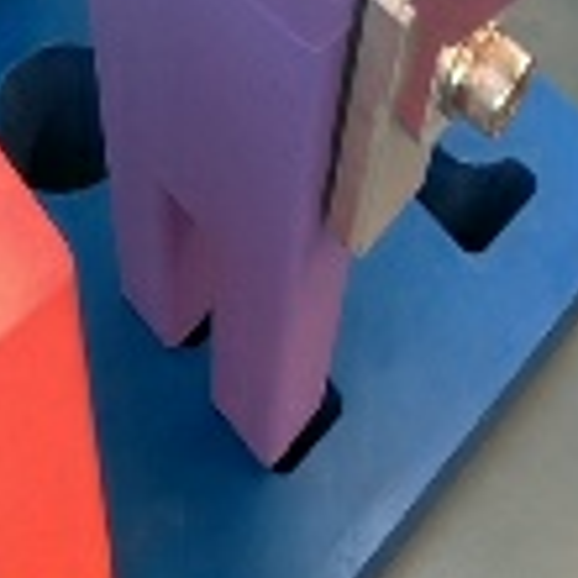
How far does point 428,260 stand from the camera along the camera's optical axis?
225 mm

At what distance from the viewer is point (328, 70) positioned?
0.119 metres

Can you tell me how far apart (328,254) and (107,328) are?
7.1 centimetres

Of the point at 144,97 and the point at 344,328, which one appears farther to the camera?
the point at 344,328

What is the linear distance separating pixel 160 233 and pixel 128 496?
0.046 meters

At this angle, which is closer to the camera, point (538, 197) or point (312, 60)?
point (312, 60)

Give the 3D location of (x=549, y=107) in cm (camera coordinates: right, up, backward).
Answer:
(7.6, 4.1, -25.3)

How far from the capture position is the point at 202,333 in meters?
0.220

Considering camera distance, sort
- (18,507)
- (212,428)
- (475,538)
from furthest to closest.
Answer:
(475,538)
(212,428)
(18,507)

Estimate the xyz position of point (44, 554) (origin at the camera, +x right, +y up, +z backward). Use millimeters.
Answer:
(-38, -31, -126)

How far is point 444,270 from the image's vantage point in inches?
8.81

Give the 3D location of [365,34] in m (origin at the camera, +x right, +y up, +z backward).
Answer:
(0.010, 0.027, -0.116)

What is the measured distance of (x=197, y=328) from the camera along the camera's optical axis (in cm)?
22.2

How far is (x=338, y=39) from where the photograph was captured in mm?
117

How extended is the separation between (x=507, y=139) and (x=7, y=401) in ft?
0.601

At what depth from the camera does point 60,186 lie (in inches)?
10.77

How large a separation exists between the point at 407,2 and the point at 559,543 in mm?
175

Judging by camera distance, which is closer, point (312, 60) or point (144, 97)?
point (312, 60)

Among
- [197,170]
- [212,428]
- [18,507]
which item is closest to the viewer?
[18,507]

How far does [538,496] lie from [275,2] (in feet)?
0.573

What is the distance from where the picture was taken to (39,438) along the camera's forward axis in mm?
106

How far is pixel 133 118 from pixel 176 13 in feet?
0.109

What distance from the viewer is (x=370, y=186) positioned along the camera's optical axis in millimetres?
132
